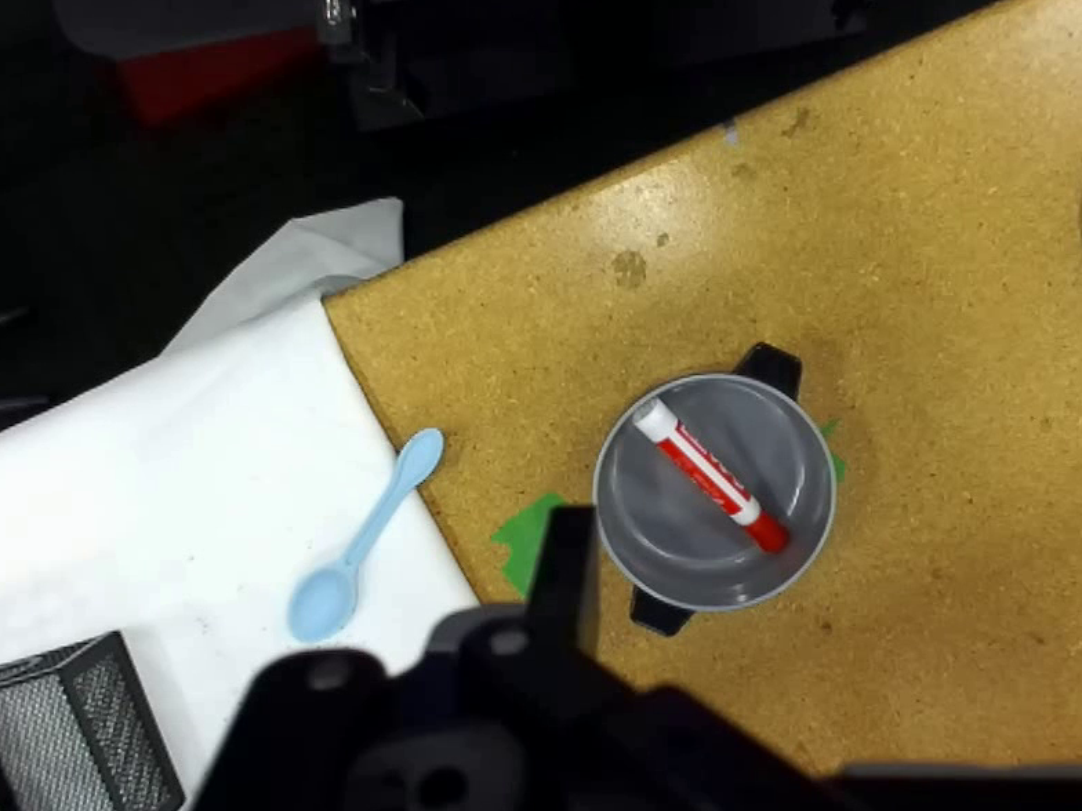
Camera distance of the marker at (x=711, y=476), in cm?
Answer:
52.4
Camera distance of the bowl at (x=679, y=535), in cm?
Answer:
57.5
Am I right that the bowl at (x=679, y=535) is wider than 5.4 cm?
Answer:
yes
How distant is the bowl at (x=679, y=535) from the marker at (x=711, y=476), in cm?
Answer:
6.5
